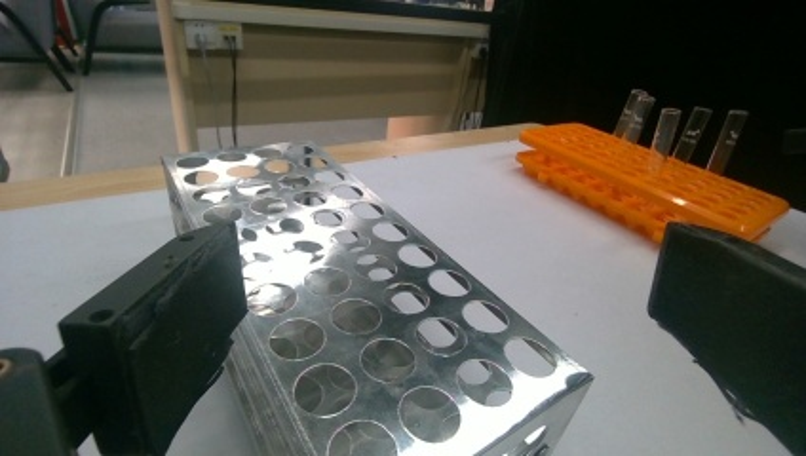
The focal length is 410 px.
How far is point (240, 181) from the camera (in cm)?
24.2
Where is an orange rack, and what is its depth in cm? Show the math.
Position in the image: (597, 168)
Edges: (633, 229), (659, 159)
Size in pixels = sqrt((659 - 633)**2 + (229 - 159)**2) = 75 px
Physical size ~ 7.0 cm
Depth = focal length * physical size / size in pixels = 410 * 7.0 / 75 = 38.3 cm
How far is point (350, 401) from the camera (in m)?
0.127
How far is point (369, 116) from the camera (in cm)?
181.2
